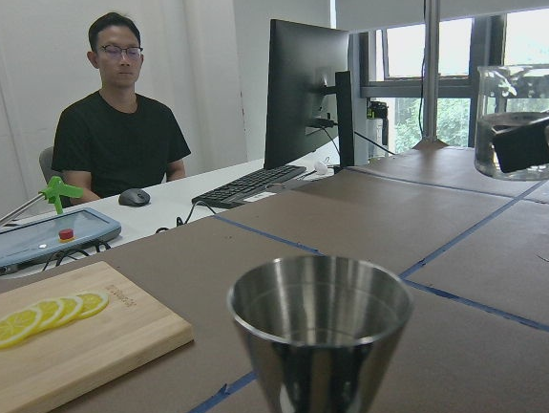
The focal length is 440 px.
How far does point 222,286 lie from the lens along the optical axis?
561 mm

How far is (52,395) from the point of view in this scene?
0.37 m

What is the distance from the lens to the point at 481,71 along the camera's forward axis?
29.5 centimetres

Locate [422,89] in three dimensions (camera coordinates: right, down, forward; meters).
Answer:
(0.427, -0.337, 1.273)

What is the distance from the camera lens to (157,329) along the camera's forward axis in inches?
17.54

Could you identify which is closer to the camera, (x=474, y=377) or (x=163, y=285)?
(x=474, y=377)

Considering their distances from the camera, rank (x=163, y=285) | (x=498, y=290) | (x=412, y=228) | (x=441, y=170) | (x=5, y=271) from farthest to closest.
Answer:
(x=441, y=170)
(x=5, y=271)
(x=412, y=228)
(x=163, y=285)
(x=498, y=290)

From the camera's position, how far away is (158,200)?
132.4cm

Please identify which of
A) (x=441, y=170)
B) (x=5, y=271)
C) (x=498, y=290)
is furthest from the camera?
(x=441, y=170)

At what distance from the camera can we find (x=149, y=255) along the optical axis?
2.200ft

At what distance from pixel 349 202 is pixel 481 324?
437mm

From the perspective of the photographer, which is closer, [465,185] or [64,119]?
[465,185]

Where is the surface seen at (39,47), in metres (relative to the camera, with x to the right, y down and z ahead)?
(-1.202, -0.814, 2.287)

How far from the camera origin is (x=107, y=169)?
165.9 cm

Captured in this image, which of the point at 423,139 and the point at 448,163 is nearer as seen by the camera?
the point at 448,163

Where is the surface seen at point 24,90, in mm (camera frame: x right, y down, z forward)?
(-1272, -590, 2274)

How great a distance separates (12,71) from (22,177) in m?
0.53

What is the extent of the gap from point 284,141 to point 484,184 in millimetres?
439

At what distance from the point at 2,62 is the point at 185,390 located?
2.36m

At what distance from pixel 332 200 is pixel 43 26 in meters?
2.12

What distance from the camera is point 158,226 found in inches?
43.43

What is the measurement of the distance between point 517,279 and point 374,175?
0.53 m

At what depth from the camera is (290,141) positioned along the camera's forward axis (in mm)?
1055
